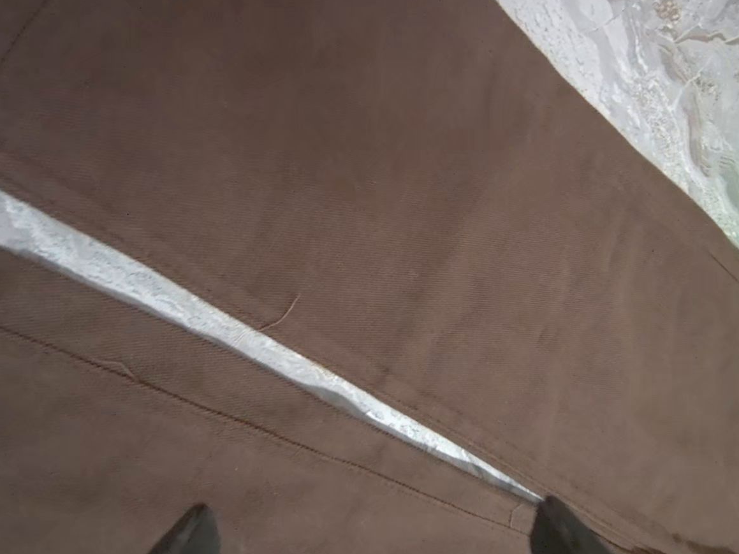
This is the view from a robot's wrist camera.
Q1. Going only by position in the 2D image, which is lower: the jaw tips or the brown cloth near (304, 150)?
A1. The jaw tips

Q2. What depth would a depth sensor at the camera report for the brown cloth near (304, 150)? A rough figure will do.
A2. 22 centimetres

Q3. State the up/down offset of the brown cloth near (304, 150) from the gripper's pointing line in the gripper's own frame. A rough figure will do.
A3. Up by 4 centimetres

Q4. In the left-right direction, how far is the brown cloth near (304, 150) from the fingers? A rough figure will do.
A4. Left by 3 centimetres

